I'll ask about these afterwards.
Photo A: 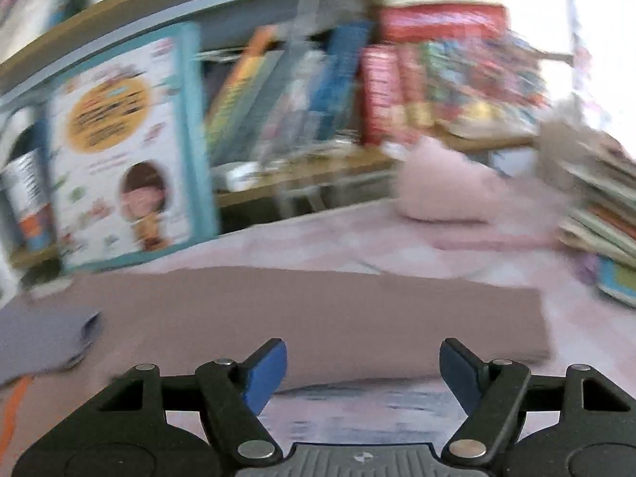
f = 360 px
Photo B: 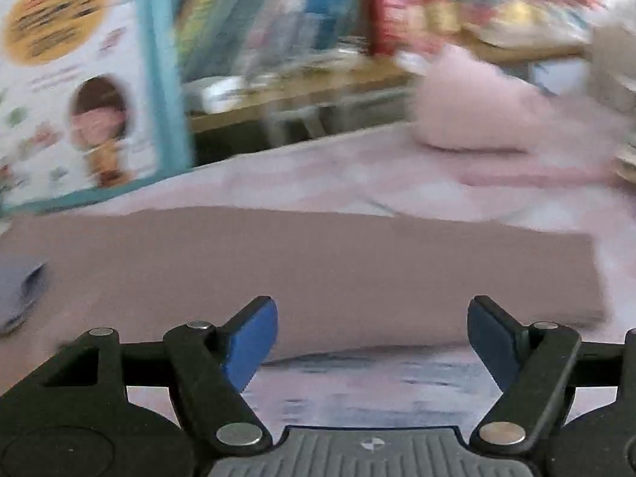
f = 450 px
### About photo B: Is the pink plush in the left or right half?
right

